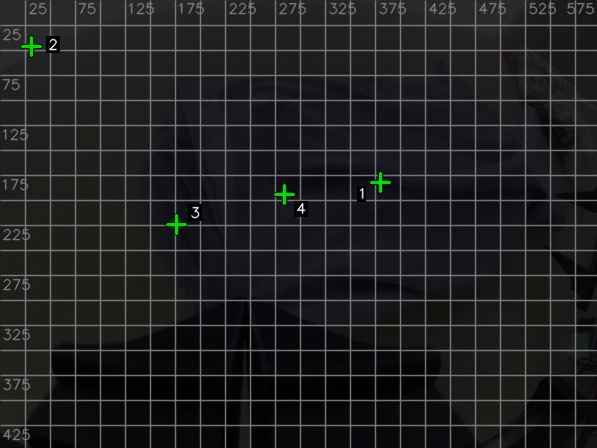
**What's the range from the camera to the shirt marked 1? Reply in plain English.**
The camera is 21.8cm from the shirt marked 1.

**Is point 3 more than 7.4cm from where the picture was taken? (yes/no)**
Yes.

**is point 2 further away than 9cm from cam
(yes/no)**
Yes.

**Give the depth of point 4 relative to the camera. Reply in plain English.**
Looks like 20.0cm.

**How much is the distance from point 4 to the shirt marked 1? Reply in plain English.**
roughly 7.8cm

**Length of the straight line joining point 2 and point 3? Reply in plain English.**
My estimate is 32.6cm.

